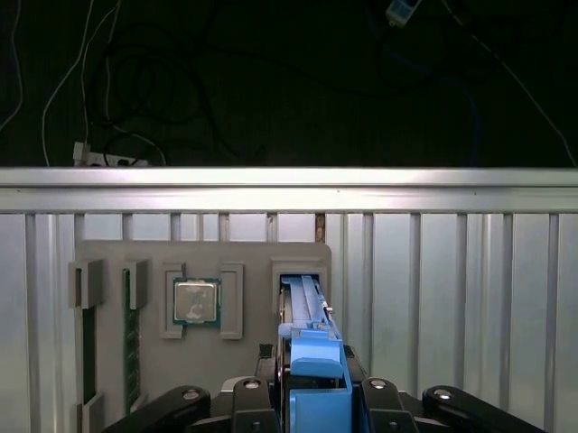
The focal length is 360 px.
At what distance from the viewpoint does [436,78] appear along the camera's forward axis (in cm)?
112.3

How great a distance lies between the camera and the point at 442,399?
106 mm

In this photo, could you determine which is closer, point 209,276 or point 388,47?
point 209,276

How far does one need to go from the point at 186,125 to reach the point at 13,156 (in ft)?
1.836

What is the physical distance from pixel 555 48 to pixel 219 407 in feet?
4.822

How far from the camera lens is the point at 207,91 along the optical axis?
3.646ft

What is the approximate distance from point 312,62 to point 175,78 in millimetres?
429

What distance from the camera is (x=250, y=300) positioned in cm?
28.6

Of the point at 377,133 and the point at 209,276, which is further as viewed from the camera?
the point at 377,133

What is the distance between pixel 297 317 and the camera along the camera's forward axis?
172mm

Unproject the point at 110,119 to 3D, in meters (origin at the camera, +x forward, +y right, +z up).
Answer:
(1.114, -0.561, 0.320)

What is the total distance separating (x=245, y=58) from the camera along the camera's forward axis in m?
1.108

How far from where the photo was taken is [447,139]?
1.134 metres

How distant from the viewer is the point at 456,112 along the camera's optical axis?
113.0 cm

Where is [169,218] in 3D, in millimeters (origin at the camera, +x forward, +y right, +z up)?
(295, -99, 2)

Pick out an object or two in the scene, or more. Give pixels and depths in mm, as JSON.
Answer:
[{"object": "disk", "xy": [303, 298], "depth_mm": 203}]

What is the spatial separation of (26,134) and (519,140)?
5.163 ft
